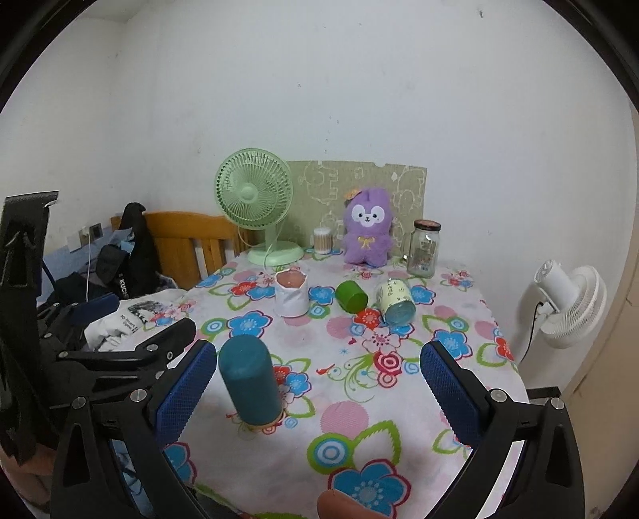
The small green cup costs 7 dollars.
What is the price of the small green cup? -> 7 dollars
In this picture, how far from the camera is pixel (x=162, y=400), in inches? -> 2.5in
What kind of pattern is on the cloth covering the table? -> A colorful floral pattern
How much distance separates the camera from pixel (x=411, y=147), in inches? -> 23.9in
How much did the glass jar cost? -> Can't tell from the photo
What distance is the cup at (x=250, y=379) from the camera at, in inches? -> 8.2in
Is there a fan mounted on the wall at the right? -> Yes, there is
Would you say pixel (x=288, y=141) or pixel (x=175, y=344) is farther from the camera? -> Pixel (x=288, y=141)
